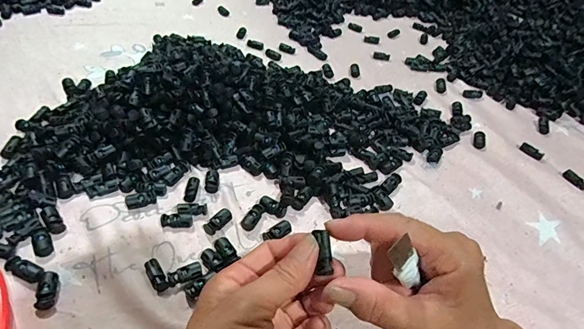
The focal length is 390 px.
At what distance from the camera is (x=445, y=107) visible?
537 millimetres

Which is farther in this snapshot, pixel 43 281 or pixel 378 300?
pixel 43 281

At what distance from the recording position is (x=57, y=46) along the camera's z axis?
0.555 meters

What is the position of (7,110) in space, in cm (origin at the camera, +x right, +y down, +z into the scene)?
(-32.3, -6.1, 43.6)

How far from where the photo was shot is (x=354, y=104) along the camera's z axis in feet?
1.638

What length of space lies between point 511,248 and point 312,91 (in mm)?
285

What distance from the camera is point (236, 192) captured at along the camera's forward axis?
1.282ft

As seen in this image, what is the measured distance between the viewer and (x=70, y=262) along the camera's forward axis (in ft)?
1.030

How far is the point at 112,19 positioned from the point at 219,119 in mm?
346

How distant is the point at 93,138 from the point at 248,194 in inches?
6.66

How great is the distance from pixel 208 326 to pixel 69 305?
16.2cm

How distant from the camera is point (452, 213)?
396 mm

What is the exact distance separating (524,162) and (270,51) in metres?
0.382

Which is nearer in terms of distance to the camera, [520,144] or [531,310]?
[531,310]

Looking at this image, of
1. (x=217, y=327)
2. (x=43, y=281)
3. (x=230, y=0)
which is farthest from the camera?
(x=230, y=0)

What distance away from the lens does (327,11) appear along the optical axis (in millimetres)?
709

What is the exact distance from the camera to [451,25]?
2.370 ft

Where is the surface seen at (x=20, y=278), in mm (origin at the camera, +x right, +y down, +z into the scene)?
(-209, 88, 297)

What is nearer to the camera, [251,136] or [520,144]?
[251,136]

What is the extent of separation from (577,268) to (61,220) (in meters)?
0.472

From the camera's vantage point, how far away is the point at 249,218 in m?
0.355

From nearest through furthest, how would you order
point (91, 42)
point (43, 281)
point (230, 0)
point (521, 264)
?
point (43, 281) → point (521, 264) → point (91, 42) → point (230, 0)

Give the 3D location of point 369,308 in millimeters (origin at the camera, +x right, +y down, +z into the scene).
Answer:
(44, 82, 219)
